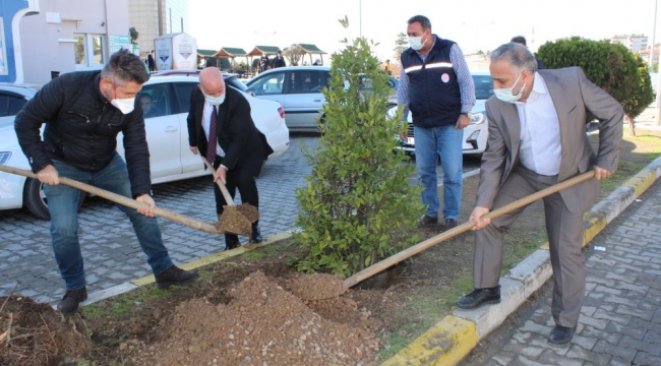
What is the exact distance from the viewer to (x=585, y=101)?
347cm

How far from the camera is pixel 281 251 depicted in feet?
16.6

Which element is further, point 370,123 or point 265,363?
point 370,123

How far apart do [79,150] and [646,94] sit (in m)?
11.6

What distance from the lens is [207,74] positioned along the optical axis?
489 cm

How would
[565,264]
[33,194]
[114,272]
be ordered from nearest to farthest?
1. [565,264]
2. [114,272]
3. [33,194]

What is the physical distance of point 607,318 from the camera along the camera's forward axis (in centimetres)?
413

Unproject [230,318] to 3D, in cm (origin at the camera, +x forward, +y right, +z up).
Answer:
(331, -58, -78)

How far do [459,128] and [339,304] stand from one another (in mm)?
2488

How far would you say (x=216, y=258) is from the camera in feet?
16.0

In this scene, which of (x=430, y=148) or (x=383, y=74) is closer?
(x=383, y=74)

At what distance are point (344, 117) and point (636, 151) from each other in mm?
8914

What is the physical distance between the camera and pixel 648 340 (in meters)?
3.81

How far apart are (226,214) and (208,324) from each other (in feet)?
4.43

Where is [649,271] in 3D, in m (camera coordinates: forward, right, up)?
(5.09, 2.83, -0.79)

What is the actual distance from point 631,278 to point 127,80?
14.2ft

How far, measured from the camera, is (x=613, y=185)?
7.79 m

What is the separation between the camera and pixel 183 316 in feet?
11.4

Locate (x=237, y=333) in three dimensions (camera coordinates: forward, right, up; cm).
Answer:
(320, -52, -84)

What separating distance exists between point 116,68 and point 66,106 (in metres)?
0.42

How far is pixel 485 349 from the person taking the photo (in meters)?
3.72

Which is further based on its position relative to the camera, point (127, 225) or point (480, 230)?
point (127, 225)

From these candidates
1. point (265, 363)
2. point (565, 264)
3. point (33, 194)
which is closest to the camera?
point (265, 363)
